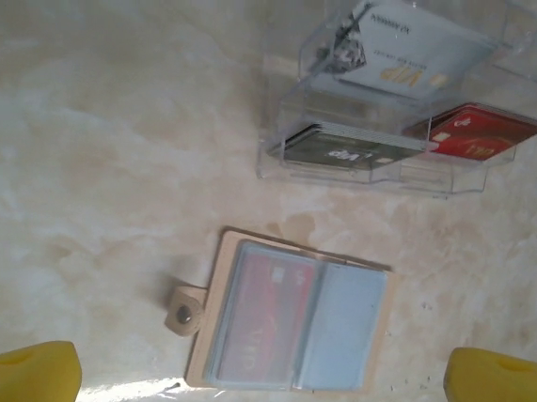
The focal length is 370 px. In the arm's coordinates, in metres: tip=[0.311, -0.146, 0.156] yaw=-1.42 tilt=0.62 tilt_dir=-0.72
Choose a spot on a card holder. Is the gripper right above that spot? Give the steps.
Card holder: at (290, 324)
Spot straight below the gripper: (146, 270)
Gap right in the picture ~ 0.095 m
Gap up in the picture ~ -0.044 m
Picture right, in the arm's axes = (cos(yaw), sin(yaw)) = (cos(-1.42), sin(-1.42)) = (0.150, -0.989)
Picture up, in the arm's axes = (-sin(yaw), cos(yaw)) = (0.989, 0.150)
Move = gap right * picture right + gap up * picture up = 0.095 * (0.150, -0.989) + (-0.044) * (0.989, 0.150) = (-0.029, -0.101) m
Goal = tip + move = (0.311, -0.146) + (-0.029, -0.101) = (0.282, -0.247) m
Length of the move = sqrt((-0.029)**2 + (-0.101)**2) = 0.105 m
Lined up (within 0.02 m)? 0.105 >= 0.02, so no
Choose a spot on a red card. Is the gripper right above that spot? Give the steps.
Red card: at (266, 319)
Spot straight below the gripper: (146, 270)
Gap right in the picture ~ 0.077 m
Gap up in the picture ~ -0.038 m
Picture right, in the arm's axes = (cos(yaw), sin(yaw)) = (cos(-1.42), sin(-1.42)) = (0.150, -0.989)
Picture up, in the arm's axes = (-sin(yaw), cos(yaw)) = (0.989, 0.150)
Move = gap right * picture right + gap up * picture up = 0.077 * (0.150, -0.989) + (-0.038) * (0.989, 0.150) = (-0.026, -0.082) m
Goal = tip + move = (0.311, -0.146) + (-0.026, -0.082) = (0.285, -0.228) m
Length of the move = sqrt((-0.026)**2 + (-0.082)**2) = 0.086 m
Lined up (within 0.02 m)? 0.086 >= 0.02, so no
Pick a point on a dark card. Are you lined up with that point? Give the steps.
Dark card: at (341, 148)
Spot straight below the gripper: (146, 270)
Gap right in the picture ~ 0.111 m
Gap up in the picture ~ 0.075 m
Picture right, in the arm's axes = (cos(yaw), sin(yaw)) = (cos(-1.42), sin(-1.42)) = (0.150, -0.989)
Picture up, in the arm's axes = (-sin(yaw), cos(yaw)) = (0.989, 0.150)
Move = gap right * picture right + gap up * picture up = 0.111 * (0.150, -0.989) + 0.075 * (0.989, 0.150) = (0.091, -0.099) m
Goal = tip + move = (0.311, -0.146) + (0.091, -0.099) = (0.402, -0.245) m
Length of the move = sqrt(0.091**2 + (-0.099)**2) = 0.134 m
Lined up (within 0.02 m)? 0.134 >= 0.02, so no
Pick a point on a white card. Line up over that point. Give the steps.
White card: at (407, 56)
Spot straight below the gripper: (146, 270)
Gap right in the picture ~ 0.119 m
Gap up in the picture ~ 0.119 m
Picture right, in the arm's axes = (cos(yaw), sin(yaw)) = (cos(-1.42), sin(-1.42)) = (0.150, -0.989)
Picture up, in the arm's axes = (-sin(yaw), cos(yaw)) = (0.989, 0.150)
Move = gap right * picture right + gap up * picture up = 0.119 * (0.150, -0.989) + 0.119 * (0.989, 0.150) = (0.136, -0.100) m
Goal = tip + move = (0.311, -0.146) + (0.136, -0.100) = (0.447, -0.246) m
Length of the move = sqrt(0.136**2 + (-0.100)**2) = 0.169 m
Already lined up (within 0.02 m)? 0.169 >= 0.02, so no
